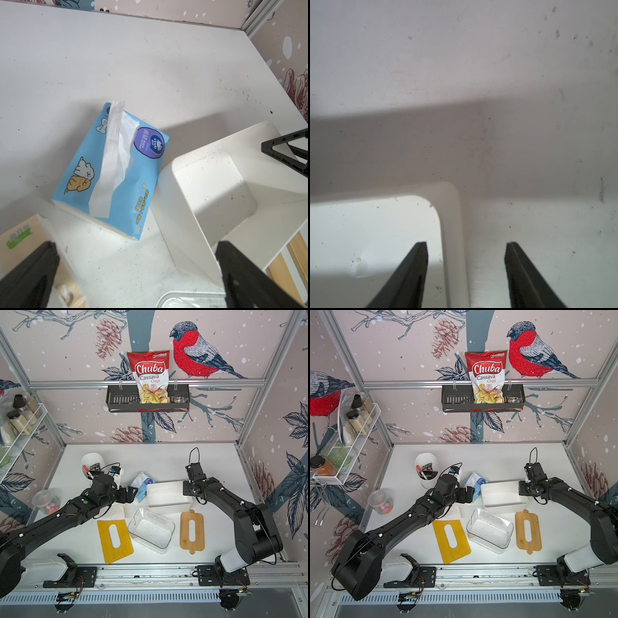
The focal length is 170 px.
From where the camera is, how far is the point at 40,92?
0.253 meters

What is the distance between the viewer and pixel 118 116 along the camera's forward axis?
0.187m

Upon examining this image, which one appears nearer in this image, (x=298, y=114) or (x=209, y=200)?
(x=209, y=200)

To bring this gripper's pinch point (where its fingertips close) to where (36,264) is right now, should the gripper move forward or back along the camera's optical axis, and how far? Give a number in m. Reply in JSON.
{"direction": "back", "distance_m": 0.021}

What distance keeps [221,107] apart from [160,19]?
319mm

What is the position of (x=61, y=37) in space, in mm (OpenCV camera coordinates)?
(-177, -208, 309)

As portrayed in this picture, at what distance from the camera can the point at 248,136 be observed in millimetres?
309

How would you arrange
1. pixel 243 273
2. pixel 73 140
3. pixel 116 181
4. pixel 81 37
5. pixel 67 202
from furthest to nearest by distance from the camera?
pixel 81 37
pixel 73 140
pixel 116 181
pixel 67 202
pixel 243 273

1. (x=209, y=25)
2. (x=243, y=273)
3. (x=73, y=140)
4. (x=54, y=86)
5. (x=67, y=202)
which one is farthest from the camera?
(x=209, y=25)

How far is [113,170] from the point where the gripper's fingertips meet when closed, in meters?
0.080

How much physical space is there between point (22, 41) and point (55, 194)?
10.85 inches

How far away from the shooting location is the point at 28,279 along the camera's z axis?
6.9 cm

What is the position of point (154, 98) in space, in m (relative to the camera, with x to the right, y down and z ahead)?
(-0.001, -0.104, 0.343)

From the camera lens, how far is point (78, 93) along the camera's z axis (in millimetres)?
279

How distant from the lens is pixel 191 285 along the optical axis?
24.0cm

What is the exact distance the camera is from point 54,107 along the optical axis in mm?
253

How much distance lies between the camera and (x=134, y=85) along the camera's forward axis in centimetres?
33.5

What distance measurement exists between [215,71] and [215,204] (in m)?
0.328

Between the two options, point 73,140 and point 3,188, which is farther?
point 73,140

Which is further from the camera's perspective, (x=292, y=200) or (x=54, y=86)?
(x=292, y=200)

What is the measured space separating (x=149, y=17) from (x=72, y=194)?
51.5 centimetres

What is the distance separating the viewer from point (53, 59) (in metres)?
0.284

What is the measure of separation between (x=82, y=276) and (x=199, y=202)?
193 mm

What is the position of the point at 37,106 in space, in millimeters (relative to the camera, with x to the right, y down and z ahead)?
(-175, -67, 242)

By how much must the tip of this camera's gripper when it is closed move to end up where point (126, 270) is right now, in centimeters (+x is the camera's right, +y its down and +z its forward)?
(-2.6, 8.7, 11.8)

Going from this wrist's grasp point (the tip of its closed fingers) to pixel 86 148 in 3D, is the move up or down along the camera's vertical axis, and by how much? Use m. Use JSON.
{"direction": "up", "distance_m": 0.055}

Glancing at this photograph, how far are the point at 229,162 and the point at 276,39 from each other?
0.542 metres
